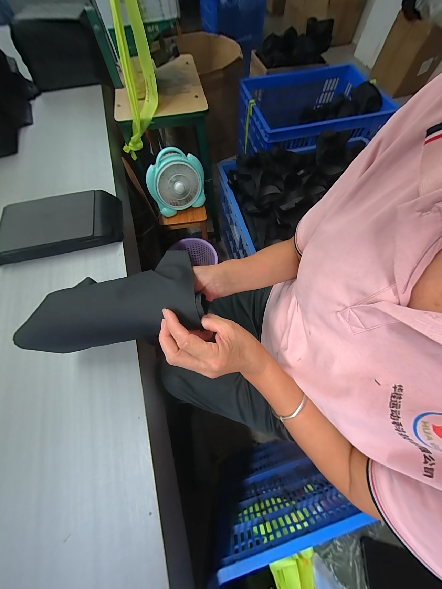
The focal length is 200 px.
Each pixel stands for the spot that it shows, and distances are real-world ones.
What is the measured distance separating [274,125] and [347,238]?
1.925 m

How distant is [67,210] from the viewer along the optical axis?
47.0 cm

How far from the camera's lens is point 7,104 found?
25.15 inches

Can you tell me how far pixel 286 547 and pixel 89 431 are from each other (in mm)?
434

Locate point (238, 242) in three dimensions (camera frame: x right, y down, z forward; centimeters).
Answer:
(8.8, -26.8, 101.1)

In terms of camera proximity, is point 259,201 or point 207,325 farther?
point 259,201

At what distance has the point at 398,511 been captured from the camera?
189 mm

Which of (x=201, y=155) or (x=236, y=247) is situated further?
(x=201, y=155)

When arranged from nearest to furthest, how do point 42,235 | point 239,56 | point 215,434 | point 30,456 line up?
point 30,456, point 42,235, point 215,434, point 239,56

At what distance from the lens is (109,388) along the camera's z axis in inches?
14.50

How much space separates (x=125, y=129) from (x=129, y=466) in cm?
98.3

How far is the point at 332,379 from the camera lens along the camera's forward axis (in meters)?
0.231

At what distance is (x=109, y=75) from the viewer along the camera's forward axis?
0.742 metres

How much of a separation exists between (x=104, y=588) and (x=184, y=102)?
119.6 cm

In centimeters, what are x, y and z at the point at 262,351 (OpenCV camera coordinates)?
(5.6, 7.7, 26.5)

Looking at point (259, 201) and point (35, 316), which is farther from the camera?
point (259, 201)

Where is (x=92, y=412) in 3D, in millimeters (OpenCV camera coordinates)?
(-233, 213, 354)

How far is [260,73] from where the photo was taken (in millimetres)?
1256

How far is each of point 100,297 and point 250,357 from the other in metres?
0.230

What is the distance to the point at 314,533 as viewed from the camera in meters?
0.384

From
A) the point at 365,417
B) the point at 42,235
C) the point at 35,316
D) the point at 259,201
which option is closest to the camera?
the point at 365,417

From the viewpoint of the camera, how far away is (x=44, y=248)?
1.473ft

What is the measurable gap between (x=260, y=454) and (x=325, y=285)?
89.6 centimetres
